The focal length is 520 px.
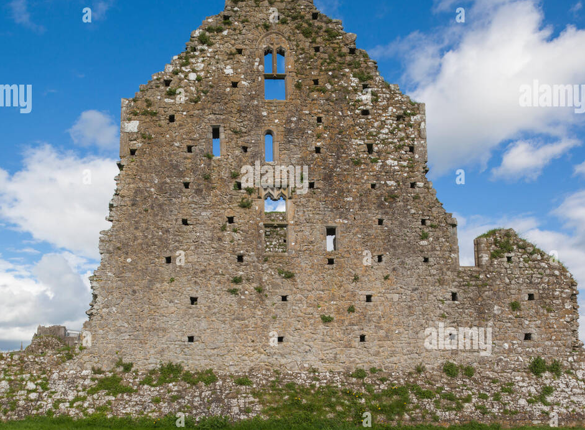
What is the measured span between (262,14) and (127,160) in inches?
324

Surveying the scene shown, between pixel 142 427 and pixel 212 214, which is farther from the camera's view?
pixel 212 214

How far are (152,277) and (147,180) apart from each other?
146 inches

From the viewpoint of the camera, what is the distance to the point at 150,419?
16929 millimetres

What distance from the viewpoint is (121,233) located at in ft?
63.3

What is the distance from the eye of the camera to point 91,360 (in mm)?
18320

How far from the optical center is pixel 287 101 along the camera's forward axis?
20826 millimetres

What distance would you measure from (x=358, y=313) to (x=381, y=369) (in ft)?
6.87

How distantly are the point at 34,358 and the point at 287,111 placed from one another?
13017mm

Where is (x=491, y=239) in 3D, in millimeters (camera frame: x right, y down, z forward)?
(7644, 923, 20436)

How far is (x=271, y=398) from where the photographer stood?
17.6 m

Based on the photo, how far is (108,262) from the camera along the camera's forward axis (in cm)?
1904

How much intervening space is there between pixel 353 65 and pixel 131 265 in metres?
11.8

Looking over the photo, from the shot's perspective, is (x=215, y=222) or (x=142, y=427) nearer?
(x=142, y=427)

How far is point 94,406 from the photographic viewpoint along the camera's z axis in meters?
17.2

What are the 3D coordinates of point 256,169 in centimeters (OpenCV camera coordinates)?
(-138, -175, 2011)

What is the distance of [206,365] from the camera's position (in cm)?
1834

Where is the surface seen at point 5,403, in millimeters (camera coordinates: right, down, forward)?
(-9494, 6241, 17159)

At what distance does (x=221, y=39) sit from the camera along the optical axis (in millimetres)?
21220

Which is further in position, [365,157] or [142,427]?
[365,157]

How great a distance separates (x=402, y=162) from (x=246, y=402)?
10659mm
